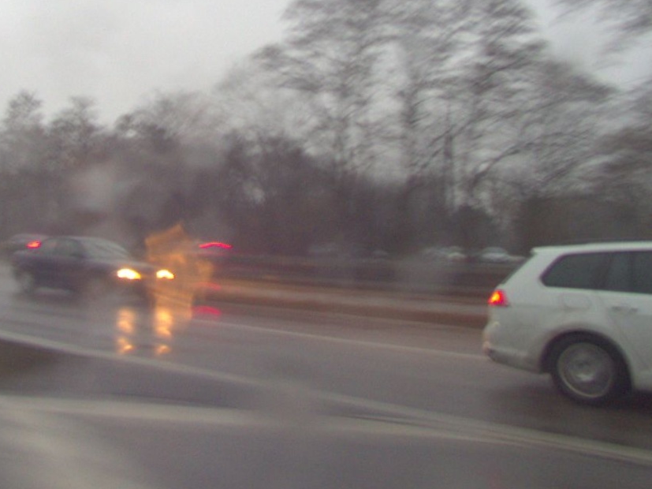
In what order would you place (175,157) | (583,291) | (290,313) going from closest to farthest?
(583,291) < (290,313) < (175,157)

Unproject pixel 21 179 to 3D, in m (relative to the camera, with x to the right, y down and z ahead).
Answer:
(-24.83, -5.18, 61.05)

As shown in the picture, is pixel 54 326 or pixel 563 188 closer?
pixel 54 326

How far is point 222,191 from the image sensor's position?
5681 centimetres

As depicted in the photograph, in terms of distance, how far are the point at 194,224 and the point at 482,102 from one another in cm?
1886

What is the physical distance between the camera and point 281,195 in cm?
5104

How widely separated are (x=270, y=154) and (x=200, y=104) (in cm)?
1141

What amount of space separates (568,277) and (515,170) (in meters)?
40.2

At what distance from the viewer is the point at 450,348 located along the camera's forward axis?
8053 millimetres

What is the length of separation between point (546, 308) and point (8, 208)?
2543 inches

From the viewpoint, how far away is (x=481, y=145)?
46948mm

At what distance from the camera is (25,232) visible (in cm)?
6196

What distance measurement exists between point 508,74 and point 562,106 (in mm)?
3225

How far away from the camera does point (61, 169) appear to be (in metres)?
66.3

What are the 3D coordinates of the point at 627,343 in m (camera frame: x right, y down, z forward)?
(2.41, 0.79, 7.26)

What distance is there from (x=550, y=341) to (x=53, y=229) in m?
66.8

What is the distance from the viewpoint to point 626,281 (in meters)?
7.36

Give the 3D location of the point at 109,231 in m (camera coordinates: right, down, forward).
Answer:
(-14.13, -0.77, 50.04)

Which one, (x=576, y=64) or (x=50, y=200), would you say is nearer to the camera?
(x=576, y=64)

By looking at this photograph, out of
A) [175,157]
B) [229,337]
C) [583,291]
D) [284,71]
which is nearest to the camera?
[583,291]

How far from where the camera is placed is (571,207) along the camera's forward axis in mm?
42211

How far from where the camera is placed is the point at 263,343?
1194 centimetres

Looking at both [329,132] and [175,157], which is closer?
[329,132]
